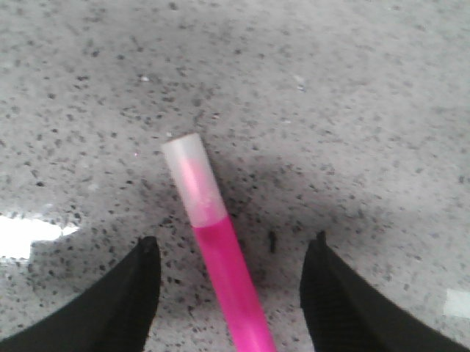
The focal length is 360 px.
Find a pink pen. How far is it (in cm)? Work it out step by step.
Position in the image: (185, 153)
Edge pixels: (203, 253), (236, 241)
Apparent span = √((236 − 203)² + (253 − 241)²) = 35 px
Actual span ≈ 1.4 cm
Distance from the camera = focal length × actual span ÷ apparent span = 360 × 1.4 ÷ 35 = 14.4 cm
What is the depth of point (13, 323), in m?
0.136
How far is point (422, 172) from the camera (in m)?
0.175
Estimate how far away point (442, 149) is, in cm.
17.8
